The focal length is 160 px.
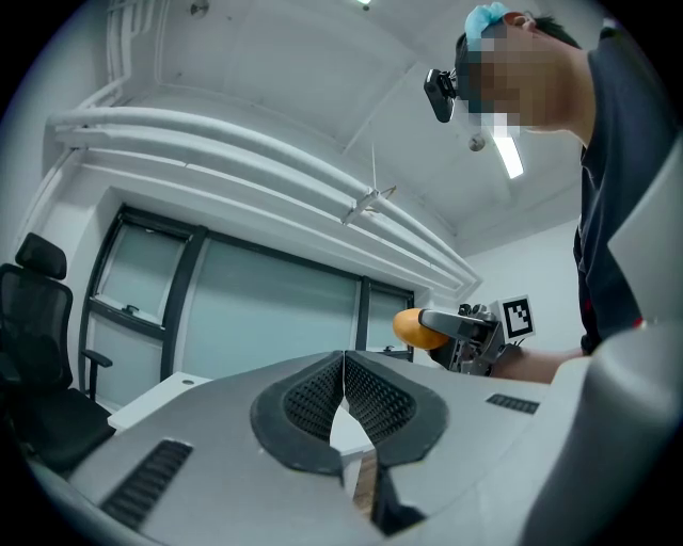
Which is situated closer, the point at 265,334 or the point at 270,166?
the point at 270,166

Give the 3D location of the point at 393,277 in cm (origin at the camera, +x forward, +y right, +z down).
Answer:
(184.3, 59.3, 6.4)

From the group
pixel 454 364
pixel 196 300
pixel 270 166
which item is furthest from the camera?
pixel 196 300

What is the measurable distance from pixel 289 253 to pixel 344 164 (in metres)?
1.172

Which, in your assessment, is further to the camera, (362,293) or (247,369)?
(362,293)

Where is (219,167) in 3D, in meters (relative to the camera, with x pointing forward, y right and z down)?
(0.776, -0.793, -0.674)

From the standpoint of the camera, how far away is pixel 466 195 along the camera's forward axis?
212.1cm

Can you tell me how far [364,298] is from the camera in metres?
1.801

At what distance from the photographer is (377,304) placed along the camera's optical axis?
1.986 metres

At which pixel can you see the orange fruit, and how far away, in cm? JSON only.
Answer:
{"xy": [411, 330], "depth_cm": 20.8}

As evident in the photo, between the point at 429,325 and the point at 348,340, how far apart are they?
64.15 inches

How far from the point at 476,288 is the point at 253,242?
328.7cm

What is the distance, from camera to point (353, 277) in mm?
1851

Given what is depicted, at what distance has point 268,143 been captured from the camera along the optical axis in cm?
68.8

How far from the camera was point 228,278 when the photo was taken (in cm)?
120.4

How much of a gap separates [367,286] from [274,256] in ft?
3.492

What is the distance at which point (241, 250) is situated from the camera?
4.306 ft

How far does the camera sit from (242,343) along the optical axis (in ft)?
3.753
